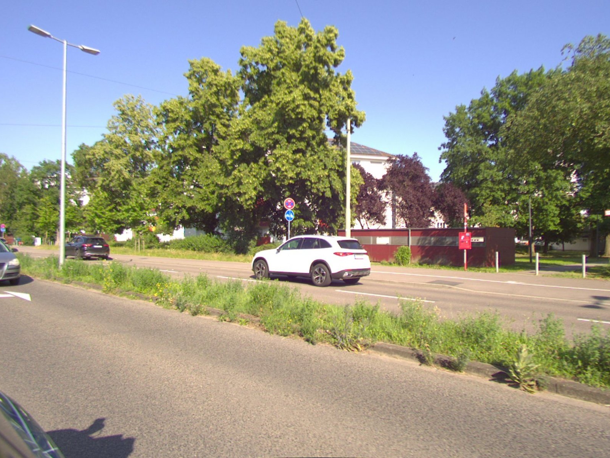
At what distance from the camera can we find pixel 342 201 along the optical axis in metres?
30.7

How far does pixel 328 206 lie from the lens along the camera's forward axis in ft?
95.8

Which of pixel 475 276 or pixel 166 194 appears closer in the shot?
pixel 475 276

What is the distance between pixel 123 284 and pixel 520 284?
12292 mm

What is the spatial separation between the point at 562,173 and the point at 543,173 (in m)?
1.94

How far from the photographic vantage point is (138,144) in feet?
136

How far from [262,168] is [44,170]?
176 feet

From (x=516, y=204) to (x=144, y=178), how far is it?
43847mm

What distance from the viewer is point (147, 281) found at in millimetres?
9177

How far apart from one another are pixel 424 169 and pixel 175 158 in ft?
75.1

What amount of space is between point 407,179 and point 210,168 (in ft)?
60.3

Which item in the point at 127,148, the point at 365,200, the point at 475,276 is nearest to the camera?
the point at 475,276

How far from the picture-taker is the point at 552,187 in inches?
1664

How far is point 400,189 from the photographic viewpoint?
36.5m

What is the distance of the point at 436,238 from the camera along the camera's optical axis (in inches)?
892

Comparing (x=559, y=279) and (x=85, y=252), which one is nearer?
(x=559, y=279)

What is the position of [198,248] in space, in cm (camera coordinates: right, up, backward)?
(-913, -162, -3330)

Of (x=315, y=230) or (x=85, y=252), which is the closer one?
(x=85, y=252)

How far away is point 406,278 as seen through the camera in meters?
14.1

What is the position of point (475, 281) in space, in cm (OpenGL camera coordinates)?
(613, -183, -1339)

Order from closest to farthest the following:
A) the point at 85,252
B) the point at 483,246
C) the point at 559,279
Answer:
the point at 559,279 < the point at 483,246 < the point at 85,252

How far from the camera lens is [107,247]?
26.6 metres

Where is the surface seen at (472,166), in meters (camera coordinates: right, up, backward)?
(23.57, 8.58, -52.42)
